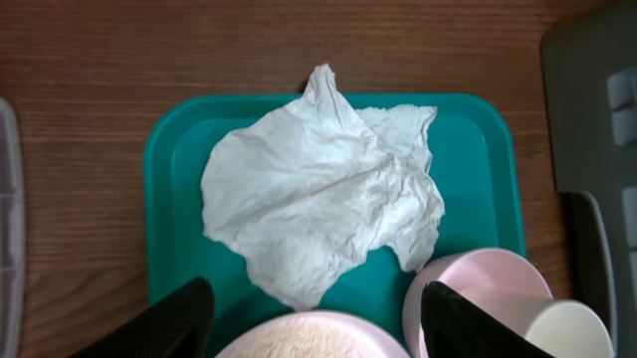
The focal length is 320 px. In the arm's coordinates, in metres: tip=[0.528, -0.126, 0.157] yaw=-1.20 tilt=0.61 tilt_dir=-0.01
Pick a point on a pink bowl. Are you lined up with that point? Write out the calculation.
Pink bowl: pixel (492, 268)
Spot straight below the gripper: (271, 248)
Offset right in the image ≈ 0.162 m
Offset up in the image ≈ -0.017 m
Image right, in the arm's axes = (cos(yaw), sin(yaw)) = (cos(-1.20), sin(-1.20)) = (0.362, -0.932)
Image up, in the arm's axes = (-sin(yaw), cos(yaw)) = (0.932, 0.362)
Move = offset right × image right + offset up × image up = 0.162 × (0.362, -0.932) + (-0.017) × (0.932, 0.362) = (0.043, -0.157) m
New position = tip + move = (0.528, -0.126) + (0.043, -0.157) = (0.571, -0.283) m
Distance to move = √(0.043² + (-0.157)²) = 0.163 m
Lined up (within 0.02 m)? 0.163 ≥ 0.02, so no
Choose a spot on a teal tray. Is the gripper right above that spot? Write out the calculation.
Teal tray: pixel (470, 138)
Spot straight below the gripper: (271, 248)
Offset right in the image ≈ 0.180 m
Offset up in the image ≈ 0.093 m
Image right, in the arm's axes = (cos(yaw), sin(yaw)) = (cos(-1.20), sin(-1.20)) = (0.362, -0.932)
Image up, in the arm's axes = (-sin(yaw), cos(yaw)) = (0.932, 0.362)
Move = offset right × image right + offset up × image up = 0.180 × (0.362, -0.932) + 0.093 × (0.932, 0.362) = (0.152, -0.134) m
New position = tip + move = (0.528, -0.126) + (0.152, -0.134) = (0.680, -0.260) m
Distance to move = √(0.152² + (-0.134)²) = 0.203 m
Lined up (within 0.02 m)? 0.203 ≥ 0.02, so no
